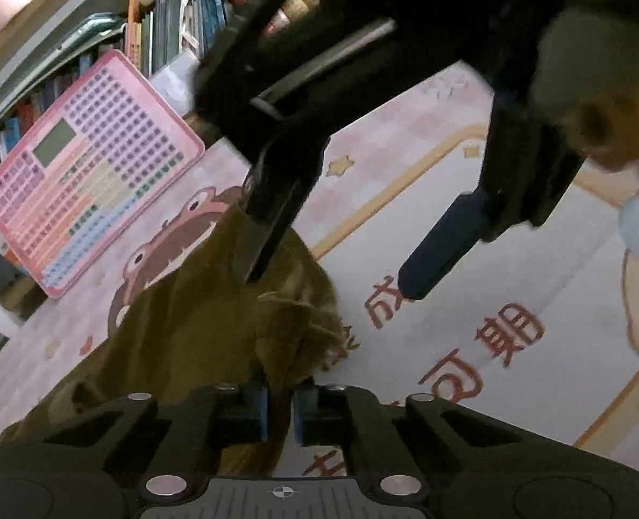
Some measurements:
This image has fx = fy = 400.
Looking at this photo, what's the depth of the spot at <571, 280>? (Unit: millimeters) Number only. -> 167
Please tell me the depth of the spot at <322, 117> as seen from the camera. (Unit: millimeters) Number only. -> 92
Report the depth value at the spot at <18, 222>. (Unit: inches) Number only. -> 17.9
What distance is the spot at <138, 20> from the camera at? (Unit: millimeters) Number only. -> 476
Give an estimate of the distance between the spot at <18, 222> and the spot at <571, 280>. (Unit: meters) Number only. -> 0.624
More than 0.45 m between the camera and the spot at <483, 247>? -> No
